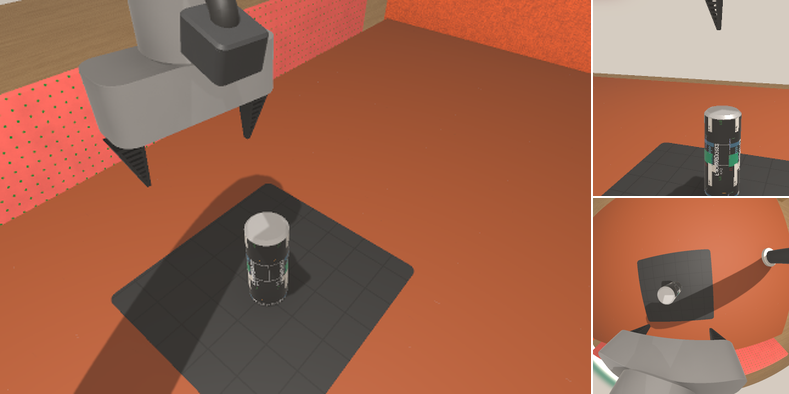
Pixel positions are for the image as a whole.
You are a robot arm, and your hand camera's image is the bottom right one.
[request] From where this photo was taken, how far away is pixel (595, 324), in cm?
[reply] 51.9 cm.
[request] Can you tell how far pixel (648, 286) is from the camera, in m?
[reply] 0.394 m.
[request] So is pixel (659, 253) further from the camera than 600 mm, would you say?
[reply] No.
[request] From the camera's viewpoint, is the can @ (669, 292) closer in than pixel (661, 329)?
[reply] Yes.
